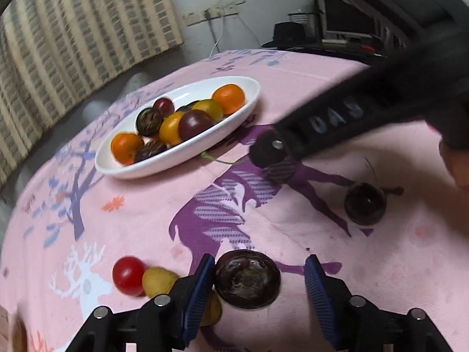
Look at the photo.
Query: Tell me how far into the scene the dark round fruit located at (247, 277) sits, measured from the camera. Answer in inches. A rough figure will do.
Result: 4
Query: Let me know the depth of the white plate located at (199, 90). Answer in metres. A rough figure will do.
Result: 0.34
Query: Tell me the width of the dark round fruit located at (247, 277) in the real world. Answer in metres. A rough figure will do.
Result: 0.04
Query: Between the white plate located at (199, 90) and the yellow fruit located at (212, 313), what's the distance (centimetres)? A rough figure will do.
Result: 37
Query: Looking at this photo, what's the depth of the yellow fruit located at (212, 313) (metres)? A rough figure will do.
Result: 0.11
